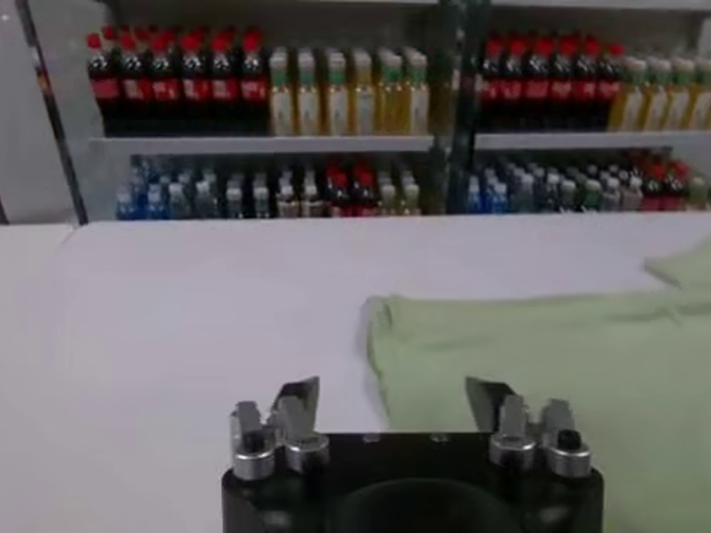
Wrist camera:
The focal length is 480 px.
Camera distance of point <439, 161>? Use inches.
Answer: The distance between the lens and point <439, 161> is 51.3 in.
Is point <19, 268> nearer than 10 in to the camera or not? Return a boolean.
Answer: false
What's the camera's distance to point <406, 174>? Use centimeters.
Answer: Seen from the camera, point <406, 174> lies at a depth of 148.3 cm.
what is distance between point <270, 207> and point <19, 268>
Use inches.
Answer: Point <270, 207> and point <19, 268> are 35.8 in apart.
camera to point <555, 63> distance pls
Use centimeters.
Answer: Point <555, 63> has a depth from the camera of 130.1 cm.
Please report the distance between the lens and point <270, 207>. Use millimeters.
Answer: The z-distance from the camera to point <270, 207> is 1405 mm.
